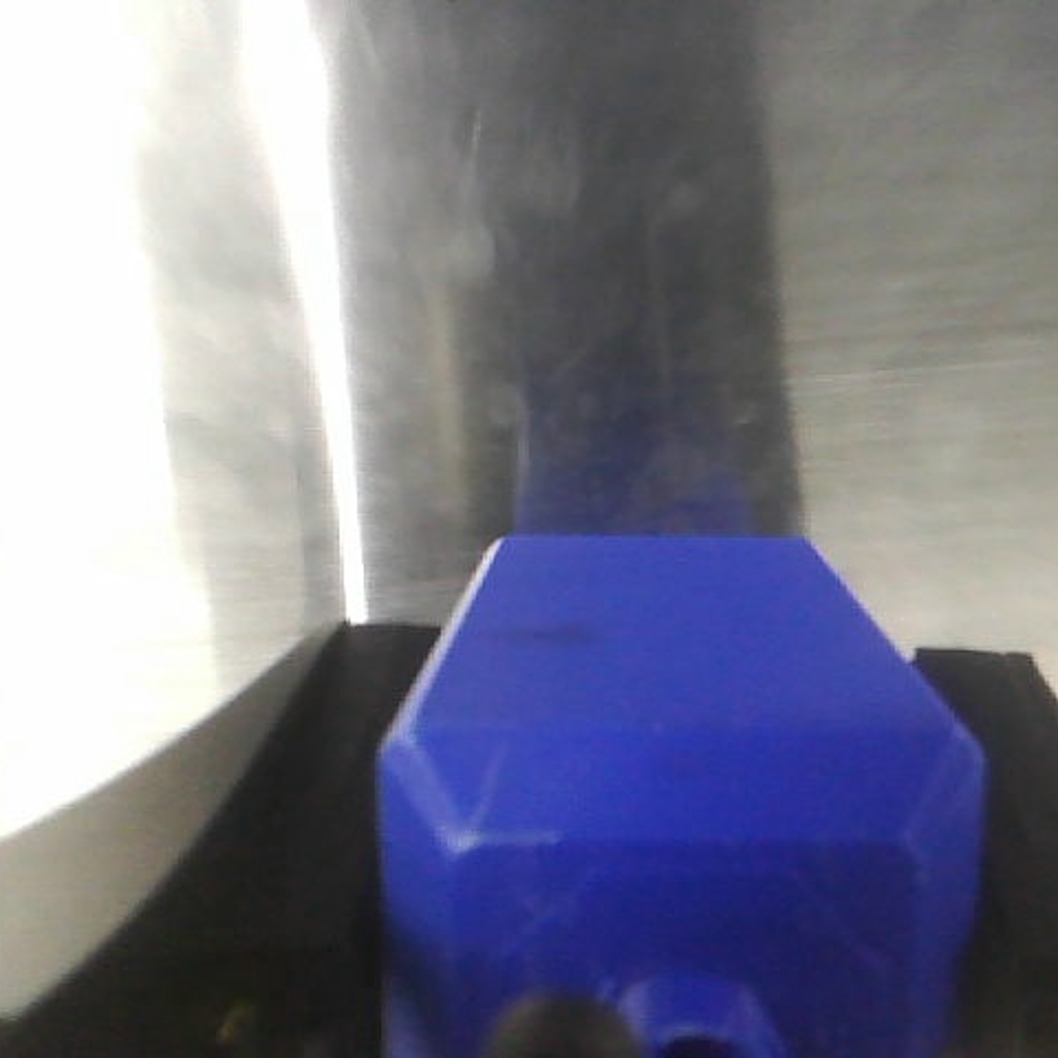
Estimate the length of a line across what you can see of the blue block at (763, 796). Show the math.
Physical size ≈ 4.2 cm
Edge pixels: (380, 796), (981, 796)
Size in the image = 981 − 380 = 601 px
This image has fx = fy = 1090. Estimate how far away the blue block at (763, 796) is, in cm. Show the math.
Distance from the camera = focal length × physical size ÷ size in the image = 1090 × 4.2 ÷ 601 = 7.6 cm
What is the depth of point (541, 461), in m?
0.170
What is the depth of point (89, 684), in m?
0.177
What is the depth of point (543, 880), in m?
0.072
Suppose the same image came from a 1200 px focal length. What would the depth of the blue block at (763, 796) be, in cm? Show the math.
Distance from the camera = focal length × physical size ÷ size in the image = 1200 × 4.2 ÷ 601 = 8.4 cm
